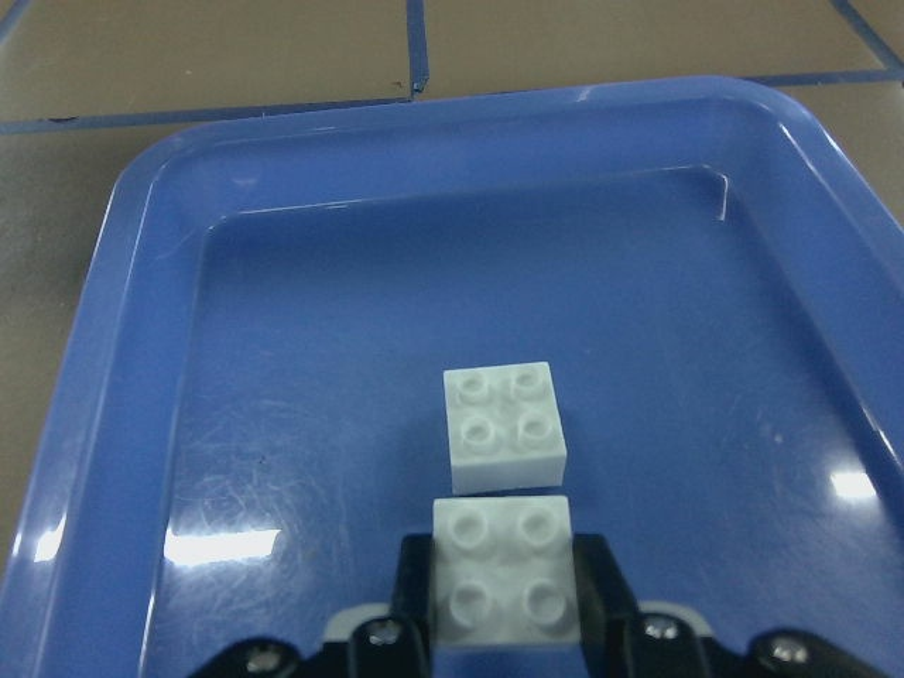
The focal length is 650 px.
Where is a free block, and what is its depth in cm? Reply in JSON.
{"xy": [503, 424], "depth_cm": 18.4}
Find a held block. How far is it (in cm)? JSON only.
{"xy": [503, 572], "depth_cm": 14.4}
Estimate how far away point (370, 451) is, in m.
0.202
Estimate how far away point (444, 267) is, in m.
0.249
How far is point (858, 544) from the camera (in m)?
0.179
